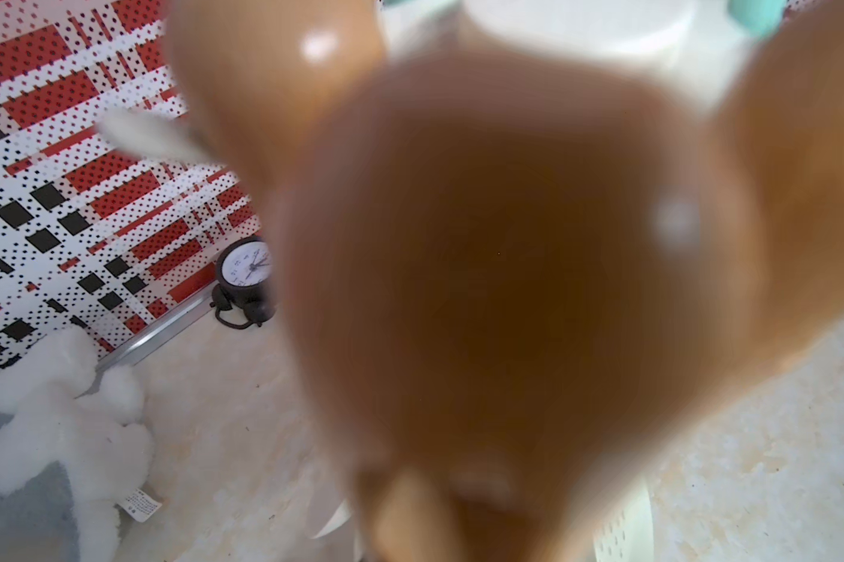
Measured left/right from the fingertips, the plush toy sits 32.2 cm left.
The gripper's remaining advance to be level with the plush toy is 17.5 cm.
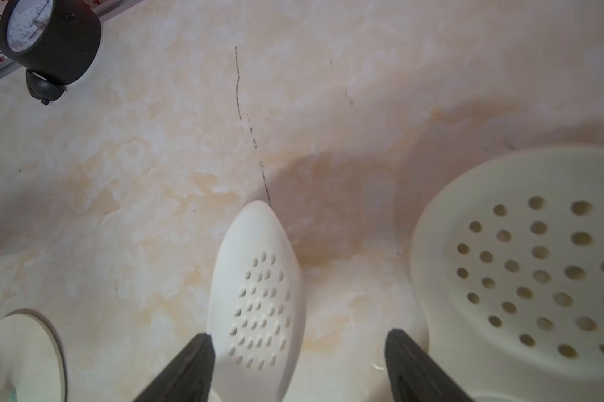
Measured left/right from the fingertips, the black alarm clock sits 24.0 cm left.
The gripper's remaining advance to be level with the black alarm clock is 21.7 cm.
